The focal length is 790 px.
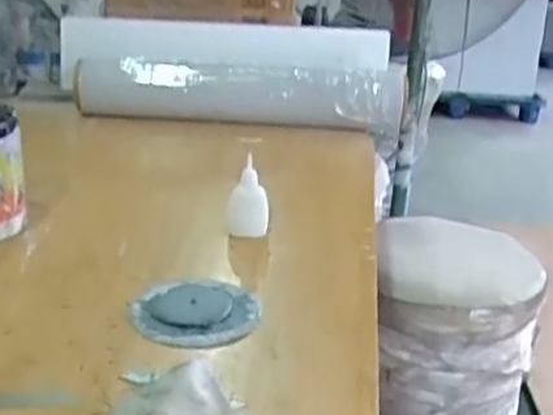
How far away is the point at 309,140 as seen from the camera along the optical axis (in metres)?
1.141

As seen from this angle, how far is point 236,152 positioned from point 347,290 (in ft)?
1.415

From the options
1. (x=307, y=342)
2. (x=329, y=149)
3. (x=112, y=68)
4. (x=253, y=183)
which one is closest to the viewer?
(x=307, y=342)

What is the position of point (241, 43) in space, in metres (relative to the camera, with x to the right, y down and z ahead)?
(-0.060, -0.284, 1.365)

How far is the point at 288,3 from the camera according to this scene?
4.471 feet

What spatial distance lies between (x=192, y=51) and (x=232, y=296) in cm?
73.6

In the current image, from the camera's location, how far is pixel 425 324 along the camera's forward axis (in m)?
1.103

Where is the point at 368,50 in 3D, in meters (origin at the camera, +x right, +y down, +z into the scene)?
(0.162, -0.277, 1.387)

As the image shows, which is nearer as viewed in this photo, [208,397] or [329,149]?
[208,397]

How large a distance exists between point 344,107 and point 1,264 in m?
0.630

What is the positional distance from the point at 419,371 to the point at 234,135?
0.437 meters

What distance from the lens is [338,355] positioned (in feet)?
2.146

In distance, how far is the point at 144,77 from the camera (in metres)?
1.241

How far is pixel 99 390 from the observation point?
59.7 cm

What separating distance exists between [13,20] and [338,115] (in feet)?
1.904

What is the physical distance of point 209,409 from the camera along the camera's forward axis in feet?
1.846

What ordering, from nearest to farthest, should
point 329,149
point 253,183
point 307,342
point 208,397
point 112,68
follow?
point 208,397 < point 307,342 < point 253,183 < point 329,149 < point 112,68

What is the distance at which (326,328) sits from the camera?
0.699m

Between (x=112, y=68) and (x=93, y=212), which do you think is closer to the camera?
(x=93, y=212)

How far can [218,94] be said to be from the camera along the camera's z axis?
120.8 centimetres

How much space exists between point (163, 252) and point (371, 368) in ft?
0.915

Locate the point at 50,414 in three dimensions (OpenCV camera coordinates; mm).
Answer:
(-164, 149, 567)

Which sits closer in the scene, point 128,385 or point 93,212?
point 128,385
